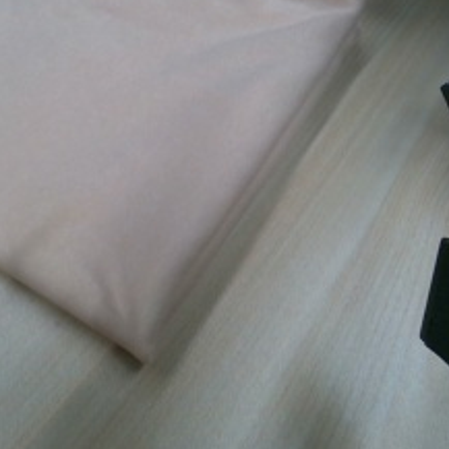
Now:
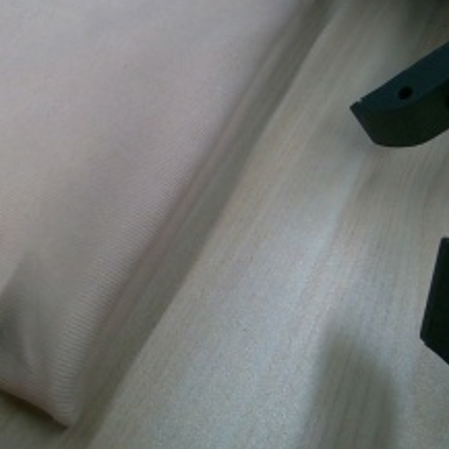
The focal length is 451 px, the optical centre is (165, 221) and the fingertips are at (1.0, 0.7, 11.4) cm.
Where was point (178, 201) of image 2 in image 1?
[238, 199]
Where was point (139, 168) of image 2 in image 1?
[207, 171]
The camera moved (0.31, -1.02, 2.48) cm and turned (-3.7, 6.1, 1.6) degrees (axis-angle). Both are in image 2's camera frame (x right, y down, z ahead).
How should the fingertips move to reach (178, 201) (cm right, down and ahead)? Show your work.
Same point in image 1: (238, 199)
Lens distortion: small
With the camera's turn undone = (238, 199) rotated by (3.7, -6.1, -1.6) degrees = (189, 169)
Disparity in y = 169 - 201 = -32 px
Pixels from centre = 169 - 221 = -52 px
Depth = (focal length · move down - pixels from centre · move ahead) / disparity = (451 · (-1.02) - (-52) · 2.48) / (-32) = (-460.02 - (-128.96)) / (-32) = -331.06 / (-32) = 10.3 cm
Right of the camera = (x - centre x) · depth / focal length = (178 - 165) · 10.3 / 451 = 0.3 cm
Down from the camera = (y - centre y) · depth / focal length = (201 - 221) · 10.3 / 451 = -0.5 cm
From the fingertips = (right, down, depth) - fingertips = (0.3, -0.5, 10.3) - (1.0, 0.7, 11.4) = (-0.7, -1.2, -1.1) cm
Between the fingers? maybe
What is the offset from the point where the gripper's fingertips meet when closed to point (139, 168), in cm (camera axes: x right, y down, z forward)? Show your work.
Same point in image 1: (207, 171)
Lens distortion: small
With the camera's turn undone = (207, 171) rotated by (3.7, -6.1, -1.6) degrees = (157, 141)
Disparity in y = 141 - 168 = -27 px
Pixels from centre = 141 - 221 = -80 px
Depth = (focal length · move down - pixels from centre · move ahead) / disparity = (451 · (-1.02) - (-80) · 2.48) / (-27) = (-460.02 - (-198.4)) / (-27) = -261.62 / (-27) = 9.7 cm
Right of the camera = (x - centre x) · depth / focal length = (139 - 165) · 9.7 / 451 = -0.6 cm
Down from the camera = (y - centre y) · depth / focal length = (168 - 221) · 9.7 / 451 = -1.1 cm
From the fingertips = (right, down, depth) - fingertips = (-0.6, -1.1, 9.7) - (1.0, 0.7, 11.4) = (-1.6, -1.8, -1.7) cm
Between the fingers? no
